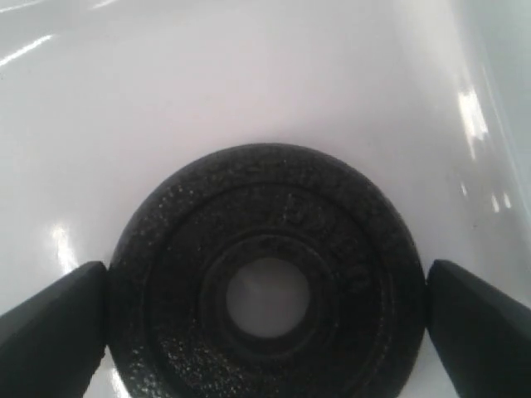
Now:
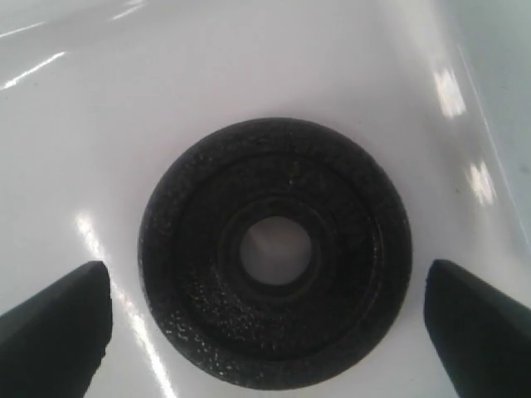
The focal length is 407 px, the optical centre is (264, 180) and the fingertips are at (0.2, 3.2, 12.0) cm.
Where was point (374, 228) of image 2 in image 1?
[381, 269]
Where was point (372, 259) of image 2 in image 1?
[379, 305]
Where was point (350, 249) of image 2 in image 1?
[354, 295]
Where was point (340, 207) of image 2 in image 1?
[342, 246]
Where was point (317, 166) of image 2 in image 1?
[315, 198]
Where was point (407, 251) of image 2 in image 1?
[420, 297]
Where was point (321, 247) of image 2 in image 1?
[321, 293]
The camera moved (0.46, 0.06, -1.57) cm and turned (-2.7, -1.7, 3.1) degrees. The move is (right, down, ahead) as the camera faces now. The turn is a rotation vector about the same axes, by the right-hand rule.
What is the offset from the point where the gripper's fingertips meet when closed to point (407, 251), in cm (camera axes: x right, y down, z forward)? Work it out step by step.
Same point in image 1: (420, 297)
Lens distortion: small
With the camera's turn undone = (420, 297) rotated by (2.7, 1.7, -3.1) degrees = (438, 269)
Parallax in x = 438 - 407 = 31 px
Pixels from centre = 438 - 264 = 174 px
Depth = (focal length · move right - pixels from centre · move ahead) / parallax = (407 · 0.46 - 174 · (-1.57)) / 31 = (187.22 - (-273.18)) / 31 = 460.4 / 31 = 14.9 cm
Right of the camera = (x - centre x) · depth / focal length = (407 - 264) · 14.9 / 407 = 5.2 cm
Down from the camera = (y - centre y) · depth / focal length = (251 - 180) · 14.9 / 407 = 2.6 cm
From the fingertips = (right, down, depth) - fingertips = (5.2, 2.6, 14.9) - (0.2, 3.2, 12.0) = (5.0, -0.6, 2.9) cm
Is that point where the fingertips would close? no
